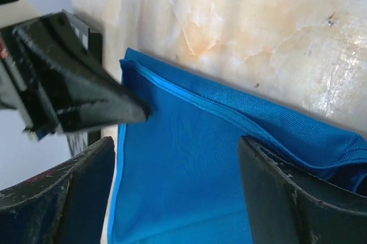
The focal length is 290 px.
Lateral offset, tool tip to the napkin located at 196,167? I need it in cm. 1.2 cm right
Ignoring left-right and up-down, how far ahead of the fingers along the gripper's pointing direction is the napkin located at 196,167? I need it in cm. about 1.1 cm
